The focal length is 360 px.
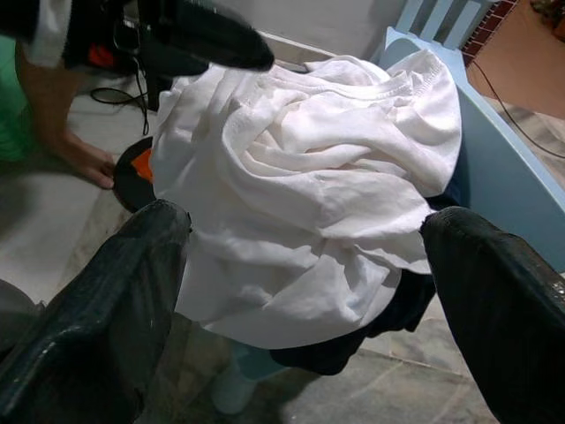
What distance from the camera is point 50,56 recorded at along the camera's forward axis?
0.16m

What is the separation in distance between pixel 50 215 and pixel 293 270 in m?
0.90

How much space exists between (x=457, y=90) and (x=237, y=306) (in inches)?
14.52

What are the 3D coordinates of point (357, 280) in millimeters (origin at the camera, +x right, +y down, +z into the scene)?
(57, 55, 272)

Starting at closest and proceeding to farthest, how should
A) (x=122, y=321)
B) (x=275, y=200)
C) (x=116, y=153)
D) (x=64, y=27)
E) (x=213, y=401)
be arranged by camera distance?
1. (x=122, y=321)
2. (x=64, y=27)
3. (x=275, y=200)
4. (x=213, y=401)
5. (x=116, y=153)

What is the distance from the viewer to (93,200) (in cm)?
97.0

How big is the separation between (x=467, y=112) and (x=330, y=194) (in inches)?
10.94

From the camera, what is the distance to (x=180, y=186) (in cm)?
28.1

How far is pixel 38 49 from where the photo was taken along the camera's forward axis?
0.16 metres

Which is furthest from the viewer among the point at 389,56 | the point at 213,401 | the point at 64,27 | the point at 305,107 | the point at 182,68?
the point at 213,401

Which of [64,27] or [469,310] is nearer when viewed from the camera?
[469,310]

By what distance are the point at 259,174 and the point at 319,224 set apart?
55mm

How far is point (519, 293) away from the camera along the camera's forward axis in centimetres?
6.3

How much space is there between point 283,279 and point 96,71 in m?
0.18

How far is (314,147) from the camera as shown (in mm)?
273

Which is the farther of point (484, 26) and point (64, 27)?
point (484, 26)

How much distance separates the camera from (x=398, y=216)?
0.28 meters

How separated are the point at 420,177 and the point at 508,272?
0.29m

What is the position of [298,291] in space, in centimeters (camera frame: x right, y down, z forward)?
(1.2, 6.0, 26.2)

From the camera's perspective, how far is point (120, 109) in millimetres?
1168

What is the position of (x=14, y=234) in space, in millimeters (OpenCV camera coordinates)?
(-658, 65, 881)

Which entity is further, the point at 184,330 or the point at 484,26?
the point at 484,26

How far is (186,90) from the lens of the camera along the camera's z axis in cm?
29.6
